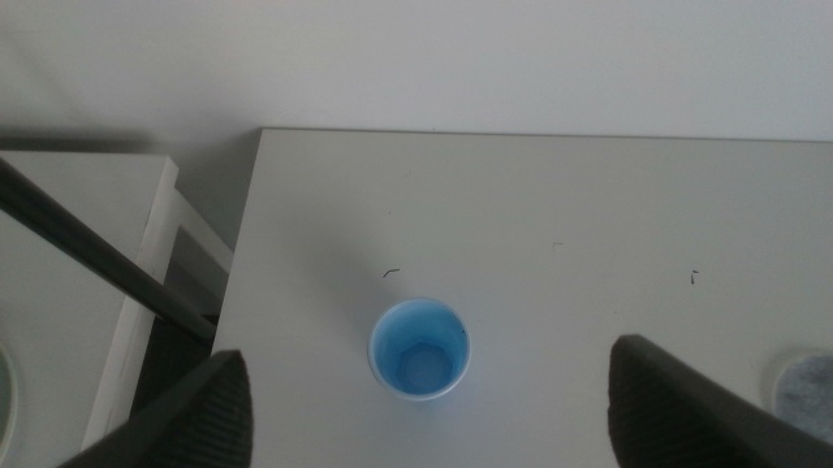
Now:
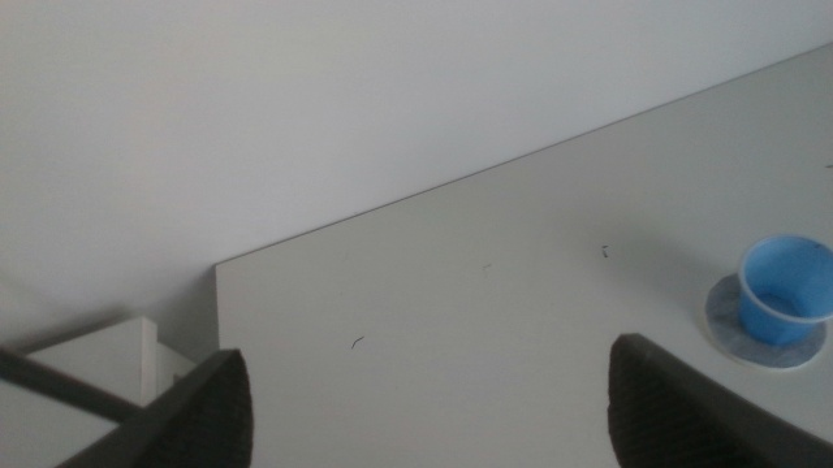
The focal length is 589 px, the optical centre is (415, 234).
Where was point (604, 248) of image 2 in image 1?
[693, 273]
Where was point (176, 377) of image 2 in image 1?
[180, 228]
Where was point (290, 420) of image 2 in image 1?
[298, 327]
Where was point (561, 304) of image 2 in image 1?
[627, 316]
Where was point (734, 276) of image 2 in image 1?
[825, 359]
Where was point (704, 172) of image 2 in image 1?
[828, 231]
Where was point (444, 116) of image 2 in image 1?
[584, 63]
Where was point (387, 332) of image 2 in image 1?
[429, 273]
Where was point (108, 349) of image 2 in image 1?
[120, 176]
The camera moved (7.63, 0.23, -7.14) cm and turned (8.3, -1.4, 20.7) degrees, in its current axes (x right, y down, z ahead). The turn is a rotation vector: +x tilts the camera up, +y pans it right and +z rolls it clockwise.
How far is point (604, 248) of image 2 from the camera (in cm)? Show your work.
Same point in image 1: (693, 273)
Lens distortion: small
With the camera's turn undone = (693, 273) rotated by (-8.3, 1.4, -20.7) degrees = (724, 253)
Disparity in x = 724 - 604 = 120 px
Pixels from centre = 724 - 415 = 309 px
Depth = (focal length · move right - pixels from centre · move ahead) / disparity = (589 · 7.63 - 309 · (-7.14)) / 120 = (4494.07 - (-2206.26)) / 120 = 6700.33 / 120 = 55.8 cm
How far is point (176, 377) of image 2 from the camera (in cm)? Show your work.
Same point in image 1: (180, 228)
Lens distortion: small
With the camera's turn undone = (180, 228) rotated by (-8.3, 1.4, -20.7) degrees = (220, 394)
Disparity in x = 220 - 176 = 44 px
Pixels from centre = 220 - 415 = -195 px
Depth = (focal length · move right - pixels from centre · move ahead) / disparity = (589 · 7.63 - (-195) · (-7.14)) / 44 = (4494.07 - 1392.3) / 44 = 3101.77 / 44 = 70.5 cm
